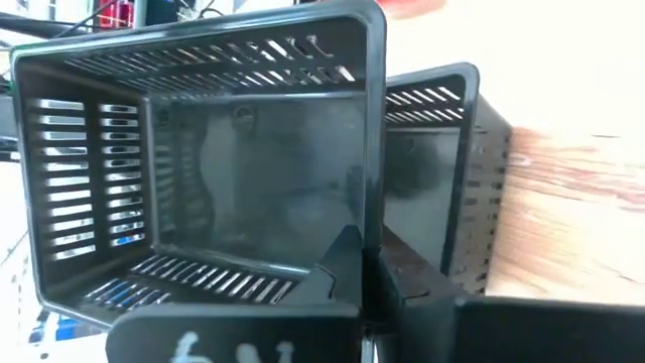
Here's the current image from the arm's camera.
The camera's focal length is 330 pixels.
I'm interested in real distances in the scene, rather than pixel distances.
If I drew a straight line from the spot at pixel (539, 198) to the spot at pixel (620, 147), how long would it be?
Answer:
About 33 mm
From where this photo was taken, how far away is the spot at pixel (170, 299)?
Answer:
About 150 mm
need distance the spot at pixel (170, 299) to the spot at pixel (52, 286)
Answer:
About 57 mm
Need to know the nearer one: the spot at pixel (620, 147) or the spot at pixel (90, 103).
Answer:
The spot at pixel (620, 147)
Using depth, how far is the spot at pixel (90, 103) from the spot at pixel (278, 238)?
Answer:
About 119 mm
